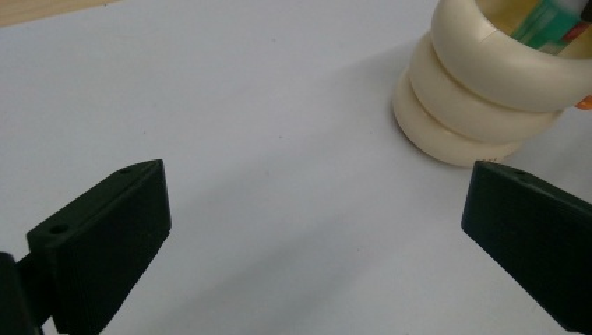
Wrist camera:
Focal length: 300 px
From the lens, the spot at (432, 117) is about 205 mm away.
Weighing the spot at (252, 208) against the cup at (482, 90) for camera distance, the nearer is the cup at (482, 90).
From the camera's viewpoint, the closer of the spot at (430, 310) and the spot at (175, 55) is the spot at (430, 310).
